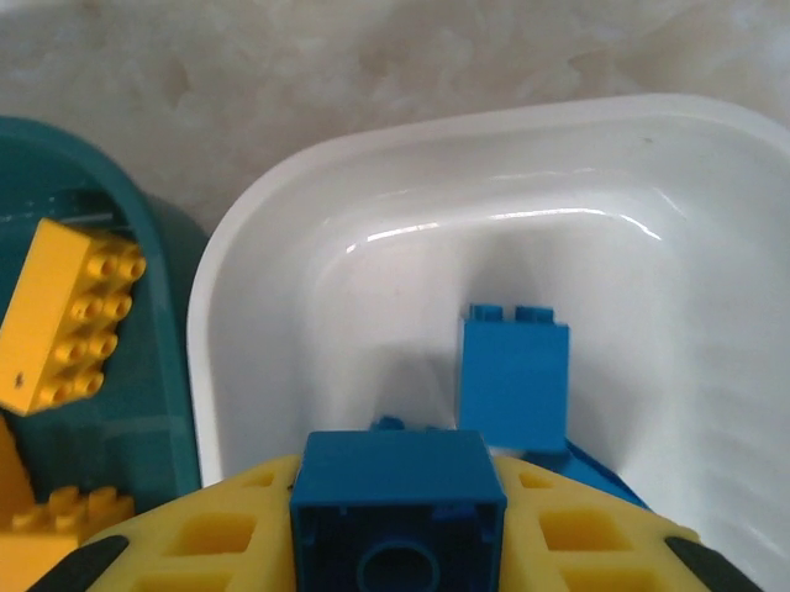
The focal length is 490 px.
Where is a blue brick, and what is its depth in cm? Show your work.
Position in the image: (399, 508)
Edge pixels: (290, 510), (504, 510)
Size in the image = 504 - 290 = 214 px
Physical size ~ 3.0 cm
Distance = focal length * physical size / size in the image = 490 * 3.0 / 214 = 6.9 cm
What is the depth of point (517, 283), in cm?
17.5
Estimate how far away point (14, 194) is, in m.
0.173
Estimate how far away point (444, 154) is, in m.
0.133
